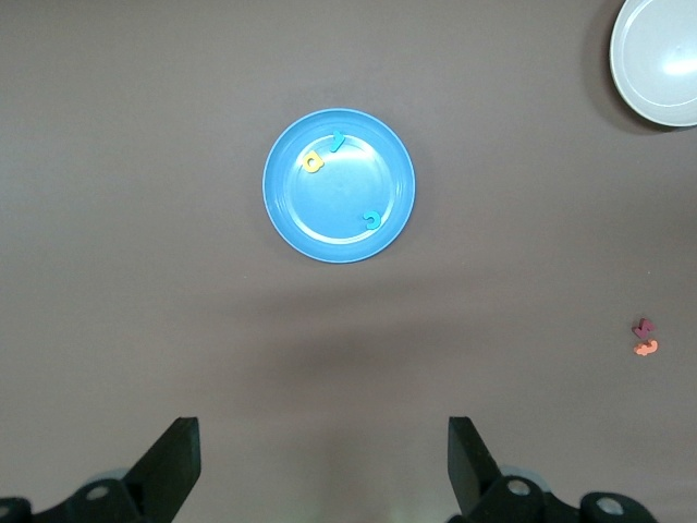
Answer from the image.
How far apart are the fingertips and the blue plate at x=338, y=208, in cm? ~42.8 cm
